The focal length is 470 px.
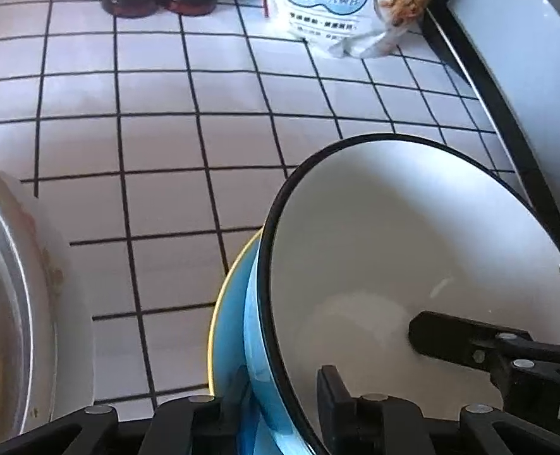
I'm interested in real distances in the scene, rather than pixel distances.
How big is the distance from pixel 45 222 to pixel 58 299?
35 millimetres

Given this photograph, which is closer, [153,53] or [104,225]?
[104,225]

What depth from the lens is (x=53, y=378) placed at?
0.122 m

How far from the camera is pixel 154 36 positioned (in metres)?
0.299

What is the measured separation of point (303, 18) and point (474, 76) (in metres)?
0.159

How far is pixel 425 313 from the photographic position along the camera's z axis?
174 millimetres

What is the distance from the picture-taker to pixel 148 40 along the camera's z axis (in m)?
0.295

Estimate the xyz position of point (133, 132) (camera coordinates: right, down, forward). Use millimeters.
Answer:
(-84, -55, 258)

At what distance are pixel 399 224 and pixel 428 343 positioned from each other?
0.048 m

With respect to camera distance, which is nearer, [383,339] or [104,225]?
[383,339]

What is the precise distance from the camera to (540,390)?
0.120 meters

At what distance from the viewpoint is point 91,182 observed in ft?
0.773

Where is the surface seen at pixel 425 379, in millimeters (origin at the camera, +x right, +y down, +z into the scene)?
(56, 58, 170)

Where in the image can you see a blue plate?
[231,327]

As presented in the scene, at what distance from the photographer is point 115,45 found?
28.5 centimetres

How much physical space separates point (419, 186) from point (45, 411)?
141 millimetres

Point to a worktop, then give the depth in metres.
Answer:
[170,118], 0.271 metres

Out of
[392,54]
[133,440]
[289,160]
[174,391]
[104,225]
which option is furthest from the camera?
[392,54]

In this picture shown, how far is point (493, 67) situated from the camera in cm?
35.3
